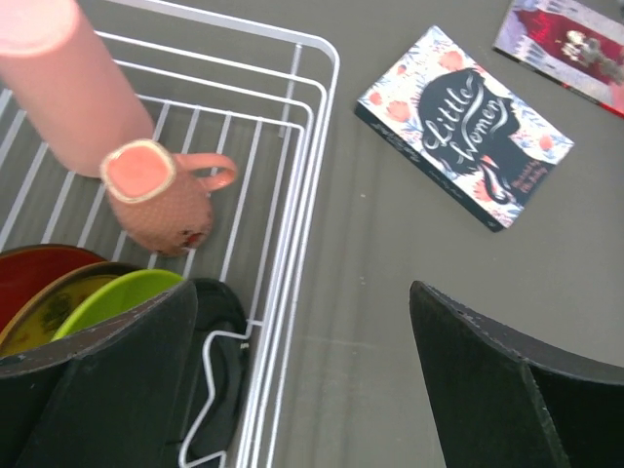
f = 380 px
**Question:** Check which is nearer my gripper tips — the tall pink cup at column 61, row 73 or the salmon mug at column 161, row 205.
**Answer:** the salmon mug

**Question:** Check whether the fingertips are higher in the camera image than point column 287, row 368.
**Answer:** yes

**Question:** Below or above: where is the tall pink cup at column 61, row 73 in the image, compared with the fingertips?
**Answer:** above

